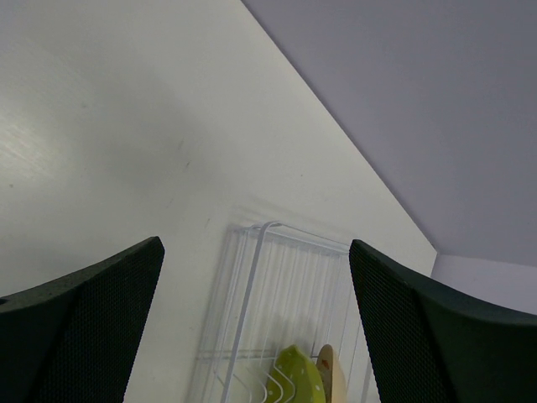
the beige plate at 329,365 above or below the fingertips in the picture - below
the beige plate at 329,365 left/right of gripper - right
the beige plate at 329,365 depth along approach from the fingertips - 5 cm
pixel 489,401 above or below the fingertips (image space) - below
